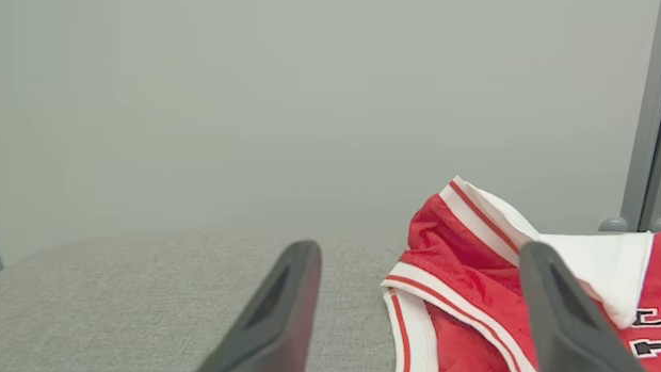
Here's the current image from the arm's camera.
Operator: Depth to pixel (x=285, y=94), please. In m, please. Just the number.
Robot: 0.69
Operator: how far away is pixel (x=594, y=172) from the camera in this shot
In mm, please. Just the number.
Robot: 641
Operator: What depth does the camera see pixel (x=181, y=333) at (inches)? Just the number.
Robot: 13
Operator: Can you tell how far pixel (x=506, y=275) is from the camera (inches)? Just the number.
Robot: 12
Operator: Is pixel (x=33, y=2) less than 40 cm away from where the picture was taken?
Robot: No.
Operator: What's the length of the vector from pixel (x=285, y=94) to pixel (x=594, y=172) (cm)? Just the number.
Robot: 42
